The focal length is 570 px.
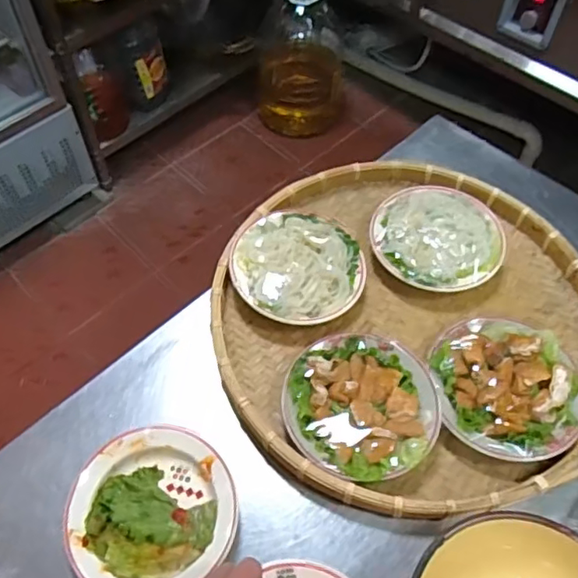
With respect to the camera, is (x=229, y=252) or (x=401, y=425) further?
(x=229, y=252)

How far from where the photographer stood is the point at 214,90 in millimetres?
1578

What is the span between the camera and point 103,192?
4.948ft

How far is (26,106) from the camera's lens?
3.889ft

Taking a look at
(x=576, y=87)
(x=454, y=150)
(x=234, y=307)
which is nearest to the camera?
(x=234, y=307)

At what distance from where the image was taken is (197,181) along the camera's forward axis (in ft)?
5.314

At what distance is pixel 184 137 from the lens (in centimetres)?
159.4

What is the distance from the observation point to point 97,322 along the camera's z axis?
1405 millimetres

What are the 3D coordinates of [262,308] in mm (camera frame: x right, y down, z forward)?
(-29, 21, 603)

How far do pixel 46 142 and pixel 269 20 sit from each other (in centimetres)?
68.9

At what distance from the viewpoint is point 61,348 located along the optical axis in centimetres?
136.0

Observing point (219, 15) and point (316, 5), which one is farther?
point (219, 15)

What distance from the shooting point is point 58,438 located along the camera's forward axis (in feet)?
1.839

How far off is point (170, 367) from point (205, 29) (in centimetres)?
130.3

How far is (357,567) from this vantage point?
505mm

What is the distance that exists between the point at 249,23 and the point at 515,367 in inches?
51.88

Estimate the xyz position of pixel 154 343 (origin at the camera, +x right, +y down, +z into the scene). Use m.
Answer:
(-0.147, 0.060, 0.621)

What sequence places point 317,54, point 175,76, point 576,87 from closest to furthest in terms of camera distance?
point 576,87 → point 317,54 → point 175,76

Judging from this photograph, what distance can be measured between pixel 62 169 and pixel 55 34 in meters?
0.322

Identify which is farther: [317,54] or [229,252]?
[317,54]

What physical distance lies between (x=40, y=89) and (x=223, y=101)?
55.6 cm

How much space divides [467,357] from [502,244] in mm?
151

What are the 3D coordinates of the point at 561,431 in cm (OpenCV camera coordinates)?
(25.1, 13.2, 54.4)
